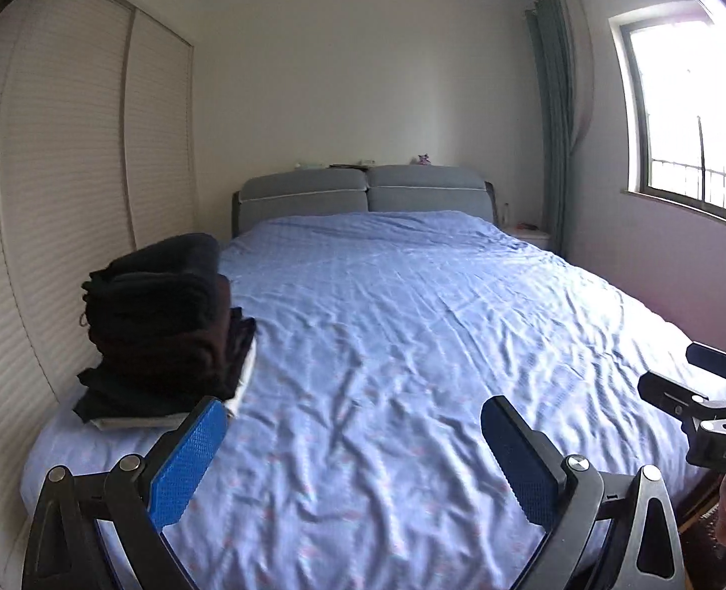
**Question:** Do you see a wrinkled blue sheet anywhere?
**Answer:** Yes.

**Question:** quick check: pixel (x=271, y=403) or the grey headboard @ (x=365, y=191) closer to cam? Reply in plain English.
**Answer:** Pixel (x=271, y=403) is in front.

**Question:** How far off is pixel (x=251, y=181) from whoever took this picture? Reply in plain English.
**Answer:** 204 centimetres from the camera.

